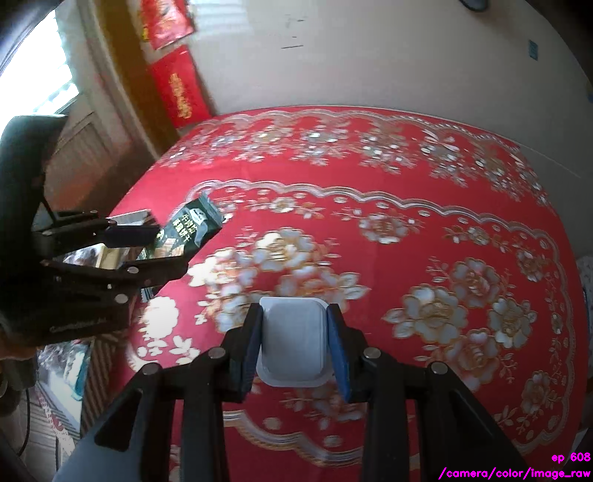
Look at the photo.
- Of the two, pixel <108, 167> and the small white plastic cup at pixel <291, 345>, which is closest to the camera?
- the small white plastic cup at pixel <291, 345>
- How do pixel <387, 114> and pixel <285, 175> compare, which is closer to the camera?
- pixel <285, 175>
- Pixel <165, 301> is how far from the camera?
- roughly 8.5 inches
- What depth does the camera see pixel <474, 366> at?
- roughly 5.0 inches
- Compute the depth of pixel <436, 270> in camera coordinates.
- roughly 7.3 inches
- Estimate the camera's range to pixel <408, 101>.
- roughly 14.7 inches
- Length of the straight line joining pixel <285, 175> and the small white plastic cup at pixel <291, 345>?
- roughly 9.8 inches
